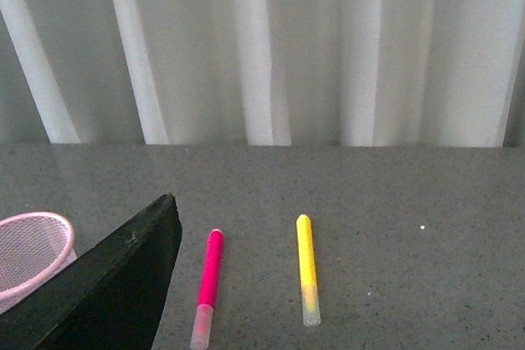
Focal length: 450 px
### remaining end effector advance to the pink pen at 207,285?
around 202 mm

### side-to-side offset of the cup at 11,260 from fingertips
left by 278 mm

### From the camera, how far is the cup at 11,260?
around 387 mm

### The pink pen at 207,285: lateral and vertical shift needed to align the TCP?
left by 113 mm and down by 284 mm

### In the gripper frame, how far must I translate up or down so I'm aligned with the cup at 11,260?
down by 238 mm

